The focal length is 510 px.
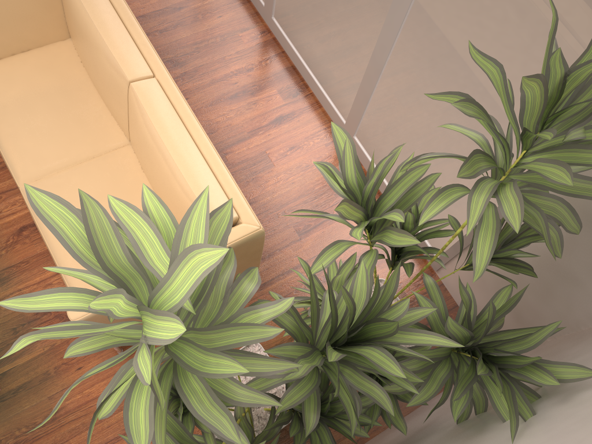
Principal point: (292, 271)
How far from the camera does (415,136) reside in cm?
264

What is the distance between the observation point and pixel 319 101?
3.36m

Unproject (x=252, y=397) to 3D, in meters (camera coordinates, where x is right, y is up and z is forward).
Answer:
(-0.09, -0.28, 1.15)

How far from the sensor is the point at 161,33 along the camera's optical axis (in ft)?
11.2

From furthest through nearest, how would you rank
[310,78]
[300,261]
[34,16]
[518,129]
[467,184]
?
[310,78]
[34,16]
[467,184]
[300,261]
[518,129]

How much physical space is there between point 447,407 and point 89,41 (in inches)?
94.9

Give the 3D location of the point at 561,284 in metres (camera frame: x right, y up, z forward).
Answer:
(1.18, -0.06, 2.23)

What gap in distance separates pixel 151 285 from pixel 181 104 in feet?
4.80

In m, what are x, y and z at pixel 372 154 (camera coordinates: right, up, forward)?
(0.49, 0.72, 3.11)

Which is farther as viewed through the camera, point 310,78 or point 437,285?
point 310,78

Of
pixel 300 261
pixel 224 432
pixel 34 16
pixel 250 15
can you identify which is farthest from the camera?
pixel 250 15

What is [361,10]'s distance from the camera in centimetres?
256

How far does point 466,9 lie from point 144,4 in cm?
237

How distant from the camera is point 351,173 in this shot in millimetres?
1621

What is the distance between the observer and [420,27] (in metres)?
2.25

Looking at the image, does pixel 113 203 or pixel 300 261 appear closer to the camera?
pixel 113 203

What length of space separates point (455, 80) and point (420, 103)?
0.29 m

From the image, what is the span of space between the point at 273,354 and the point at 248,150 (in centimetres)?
192

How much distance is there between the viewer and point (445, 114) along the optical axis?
7.77 ft

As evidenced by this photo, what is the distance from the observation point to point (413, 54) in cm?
237

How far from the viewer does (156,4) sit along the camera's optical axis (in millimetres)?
3471

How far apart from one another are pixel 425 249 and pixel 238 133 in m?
1.65

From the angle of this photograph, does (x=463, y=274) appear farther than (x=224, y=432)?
Yes
